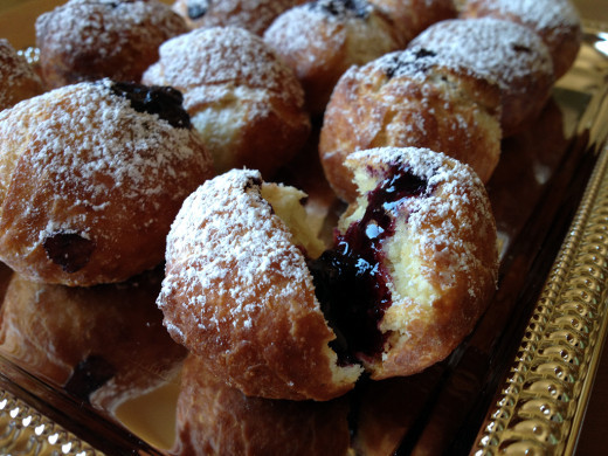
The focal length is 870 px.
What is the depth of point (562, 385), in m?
0.204
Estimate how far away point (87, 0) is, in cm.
30.4
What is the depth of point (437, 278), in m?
0.196
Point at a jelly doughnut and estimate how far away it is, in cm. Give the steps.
Position in the image: (339, 289)
Edge pixels: (164, 310), (496, 242)
Size in pixels = √((496 - 164)² + (310 - 242)²) = 339 px
Actual size ≈ 7.8 cm
Distance = focal length × actual size / size in pixels = 870 × 7.8 / 339 = 20.0 cm
